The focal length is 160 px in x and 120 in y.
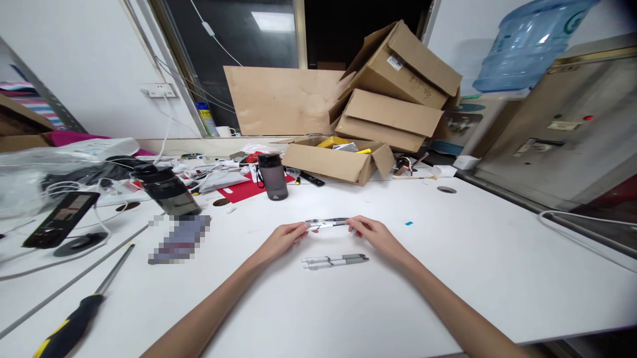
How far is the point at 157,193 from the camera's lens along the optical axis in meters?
0.41

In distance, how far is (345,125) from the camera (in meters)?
0.80

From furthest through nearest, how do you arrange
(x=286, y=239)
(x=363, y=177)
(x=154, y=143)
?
(x=154, y=143) > (x=363, y=177) > (x=286, y=239)

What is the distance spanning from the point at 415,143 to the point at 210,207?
0.97 m

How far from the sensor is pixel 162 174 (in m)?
0.40

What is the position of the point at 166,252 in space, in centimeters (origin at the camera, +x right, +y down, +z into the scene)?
(-38.0, 23.7, 37.2)

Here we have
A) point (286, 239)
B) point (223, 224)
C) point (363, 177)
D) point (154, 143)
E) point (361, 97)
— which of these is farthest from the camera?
point (154, 143)

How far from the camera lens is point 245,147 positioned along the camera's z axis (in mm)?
1000

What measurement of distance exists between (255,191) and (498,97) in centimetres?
120.0

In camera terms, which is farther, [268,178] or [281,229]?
[268,178]

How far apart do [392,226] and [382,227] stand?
0.15 meters

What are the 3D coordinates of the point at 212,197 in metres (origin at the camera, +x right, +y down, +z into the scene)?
(-0.445, 0.107, 0.612)

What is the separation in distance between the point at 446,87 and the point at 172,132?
1.55 m

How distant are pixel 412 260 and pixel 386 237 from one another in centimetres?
6.2

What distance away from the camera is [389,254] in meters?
0.30

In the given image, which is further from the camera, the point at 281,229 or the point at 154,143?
the point at 154,143

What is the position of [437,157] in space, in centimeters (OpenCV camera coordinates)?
(75.8, -17.4, 105.3)

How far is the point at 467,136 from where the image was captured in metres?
0.91

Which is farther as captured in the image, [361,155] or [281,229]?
[361,155]

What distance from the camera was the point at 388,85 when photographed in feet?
2.27

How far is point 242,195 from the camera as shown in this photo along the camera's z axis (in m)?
0.62

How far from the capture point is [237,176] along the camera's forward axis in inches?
27.18

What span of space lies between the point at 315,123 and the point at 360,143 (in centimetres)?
44.0
